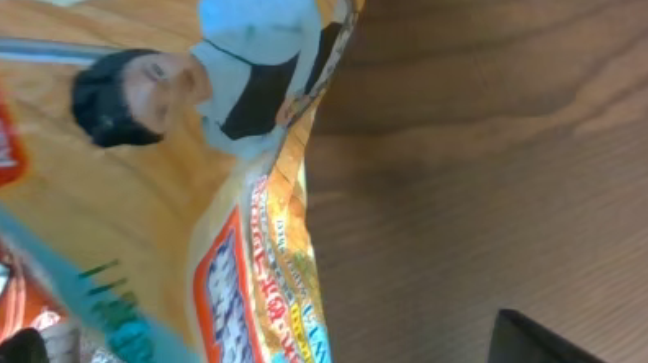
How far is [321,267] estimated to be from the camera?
20.6cm

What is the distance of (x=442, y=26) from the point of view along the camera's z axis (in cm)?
22.1

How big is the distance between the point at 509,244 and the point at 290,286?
5.68 inches

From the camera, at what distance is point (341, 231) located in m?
0.21

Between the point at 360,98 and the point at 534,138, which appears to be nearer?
the point at 360,98

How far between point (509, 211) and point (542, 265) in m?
0.04

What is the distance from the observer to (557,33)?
264 mm

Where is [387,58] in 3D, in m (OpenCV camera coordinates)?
(0.023, -0.047, 0.207)

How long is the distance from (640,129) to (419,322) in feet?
0.59

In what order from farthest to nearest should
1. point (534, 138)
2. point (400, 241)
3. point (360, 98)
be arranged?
point (534, 138), point (400, 241), point (360, 98)

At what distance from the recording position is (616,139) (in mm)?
307

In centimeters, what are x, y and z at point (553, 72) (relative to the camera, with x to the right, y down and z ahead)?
(10.8, -5.2, 26.7)

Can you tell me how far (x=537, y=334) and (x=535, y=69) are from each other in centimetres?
20.1

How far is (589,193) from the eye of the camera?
0.989ft

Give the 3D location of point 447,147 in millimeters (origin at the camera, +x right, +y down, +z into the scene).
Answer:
(52, -14, 234)

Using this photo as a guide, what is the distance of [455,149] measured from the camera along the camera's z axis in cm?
23.7

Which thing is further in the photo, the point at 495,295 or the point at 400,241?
the point at 495,295

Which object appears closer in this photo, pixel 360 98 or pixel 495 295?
pixel 360 98

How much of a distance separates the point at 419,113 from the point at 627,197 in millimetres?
171

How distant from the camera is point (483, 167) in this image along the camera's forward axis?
24.9 cm

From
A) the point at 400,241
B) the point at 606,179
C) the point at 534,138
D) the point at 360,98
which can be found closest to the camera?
the point at 360,98

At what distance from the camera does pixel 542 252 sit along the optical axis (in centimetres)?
28.6

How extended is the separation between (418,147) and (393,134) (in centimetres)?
1.5
